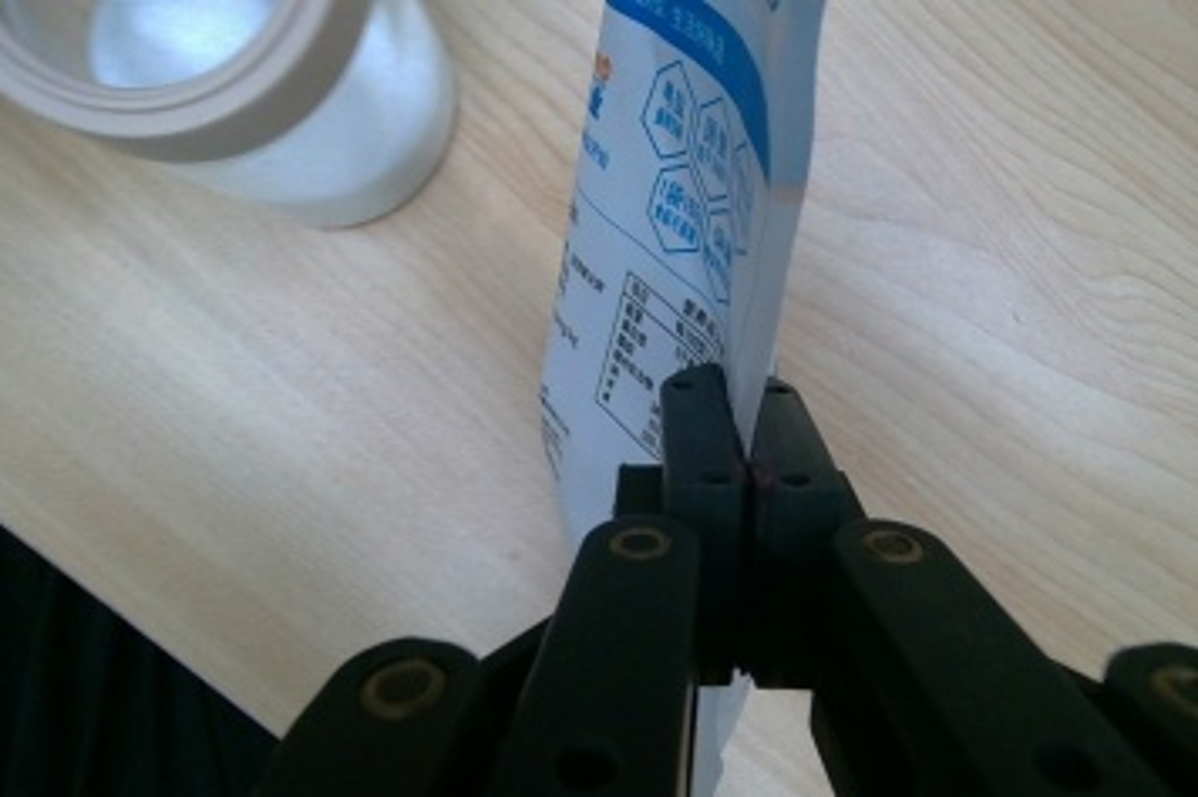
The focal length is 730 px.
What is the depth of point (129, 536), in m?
0.230
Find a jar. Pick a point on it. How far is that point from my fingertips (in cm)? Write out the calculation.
Where the fingertips would meet: at (719, 446), depth ~ 11.2 cm
Jar: at (284, 95), depth ~ 14.1 cm
Forward = object depth - fingertip depth = 14.1 - 11.2 = 2.9 cm
Right of the fingertips ~ -8.2 cm
Down from the fingertips ~ -6.6 cm
Straight-line distance = sqrt(forward**2 + right**2 + down**2) = sqrt(2.9**2 + (-8.2)**2 + (-6.6)**2) = 10.9 cm
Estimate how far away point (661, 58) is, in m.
0.108
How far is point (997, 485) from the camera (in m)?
0.239
